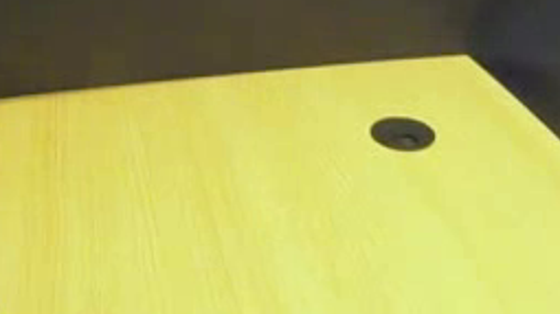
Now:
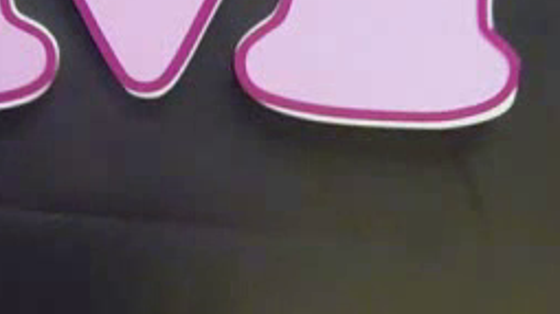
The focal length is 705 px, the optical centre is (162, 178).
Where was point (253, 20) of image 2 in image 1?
out of view
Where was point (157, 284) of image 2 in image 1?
out of view
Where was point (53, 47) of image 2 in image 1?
out of view
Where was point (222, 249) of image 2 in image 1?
out of view
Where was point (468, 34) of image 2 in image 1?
out of view
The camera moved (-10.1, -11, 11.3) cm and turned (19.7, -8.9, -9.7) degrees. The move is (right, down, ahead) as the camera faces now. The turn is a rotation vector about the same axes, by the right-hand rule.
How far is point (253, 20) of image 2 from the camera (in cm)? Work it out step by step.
Match in image 1: out of view, so can't triangulate
Estimated depth ~ 32.8 cm
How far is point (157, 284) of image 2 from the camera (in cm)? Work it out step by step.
Match in image 1: out of view, so can't triangulate
Estimated depth ~ 42.4 cm
